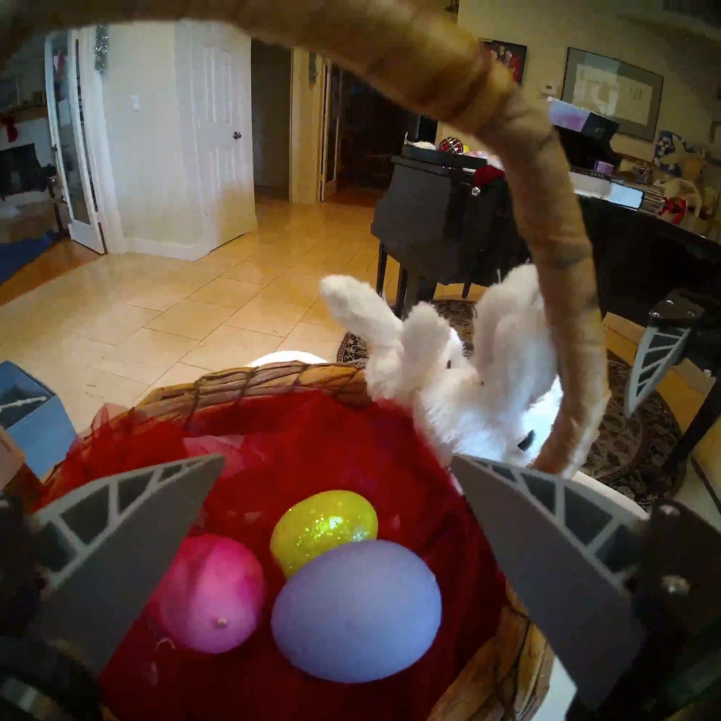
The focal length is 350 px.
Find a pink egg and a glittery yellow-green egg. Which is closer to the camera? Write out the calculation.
Pink egg: at (211, 590), depth: about 10.2 cm
Glittery yellow-green egg: at (325, 526), depth: about 12.3 cm
Comparison: 10.2 < 12.3
Closer to the camera: pink egg
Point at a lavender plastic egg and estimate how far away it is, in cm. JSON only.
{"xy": [355, 609], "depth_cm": 8.9}
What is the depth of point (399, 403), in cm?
17.2
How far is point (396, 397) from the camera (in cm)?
17.4
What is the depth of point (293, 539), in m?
0.122
